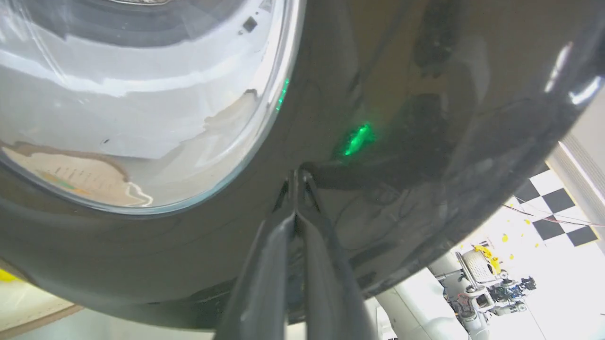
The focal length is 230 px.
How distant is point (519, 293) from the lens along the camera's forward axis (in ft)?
3.169

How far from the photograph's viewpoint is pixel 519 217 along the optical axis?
4.558 feet

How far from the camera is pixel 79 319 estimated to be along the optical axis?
1.229ft
